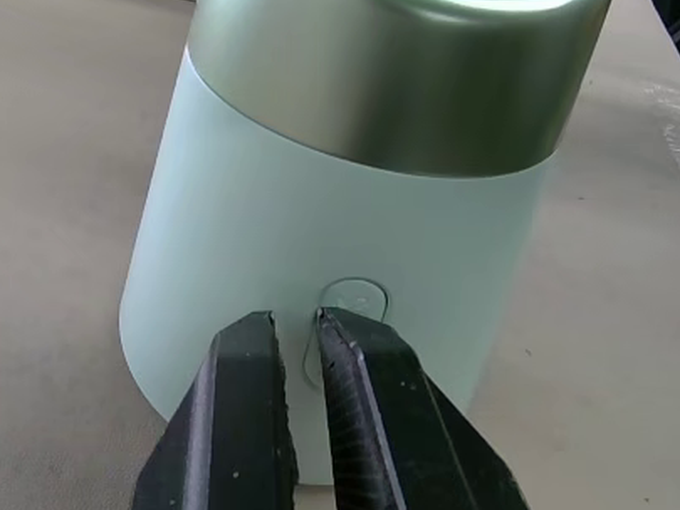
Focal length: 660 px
Is pixel (546, 146) farther from the camera than pixel (528, 369), or is it the other way around?

pixel (528, 369)

From where this photo was taken, how far away is pixel (491, 76), in cm? Roughly is fine. Spell it out.

nine centimetres

From where this photo was taken, how far away is pixel (360, 356), in cm? Roughly is fine. Spell it out.

eight centimetres

If you measured straight from pixel (546, 146) to pixel (360, 356) with a ruler, what would you get, in cm? Roughly is fine. Spell it out.

five centimetres

What's the camera depth reading for pixel (59, 185), in cm? Roughly is fine. Spell it out.

seventeen centimetres

what is distance of pixel (73, 17) to the camera
Report lengths in cm. Roughly is fine. Spell it out.

twenty-seven centimetres

